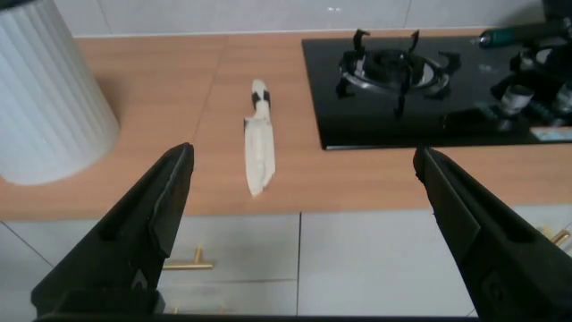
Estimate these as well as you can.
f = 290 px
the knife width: 39 millimeters
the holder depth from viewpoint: 319 millimeters
